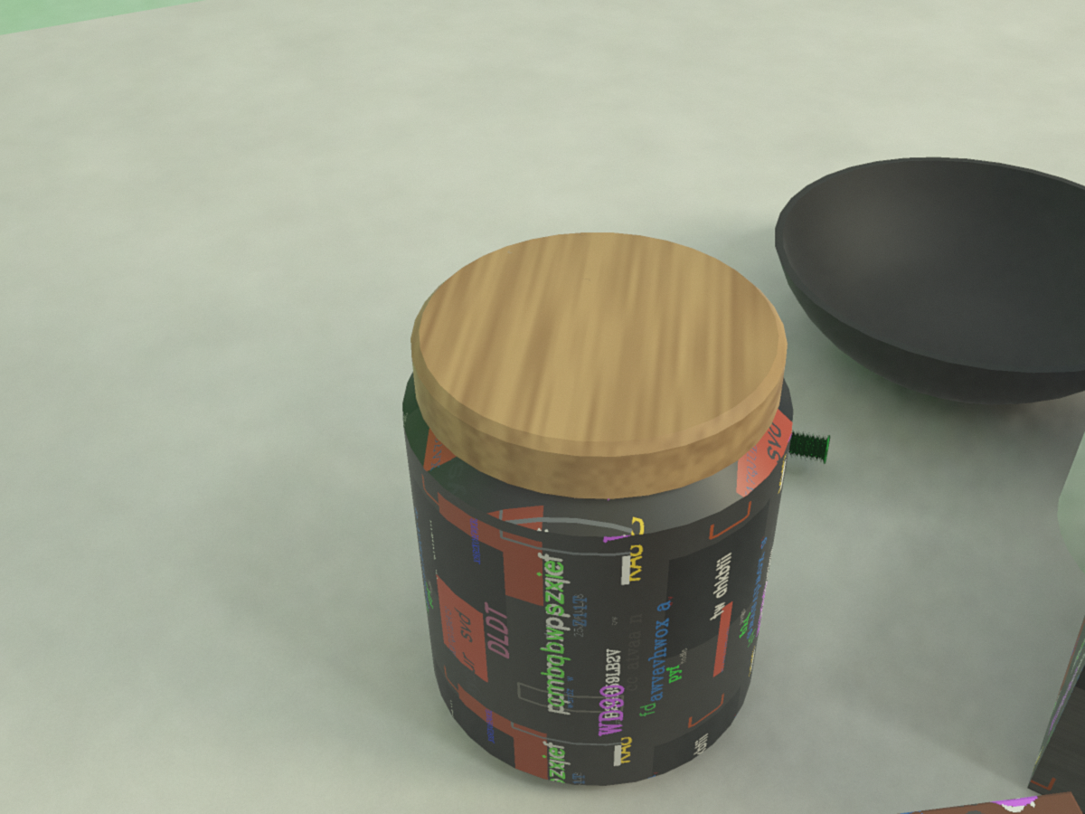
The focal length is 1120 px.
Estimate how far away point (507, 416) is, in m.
0.218
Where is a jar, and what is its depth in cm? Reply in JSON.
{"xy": [596, 498], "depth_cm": 22.1}
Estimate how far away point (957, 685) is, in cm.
30.4
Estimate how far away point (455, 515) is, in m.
0.234
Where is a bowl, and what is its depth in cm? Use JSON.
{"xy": [945, 275], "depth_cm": 45.1}
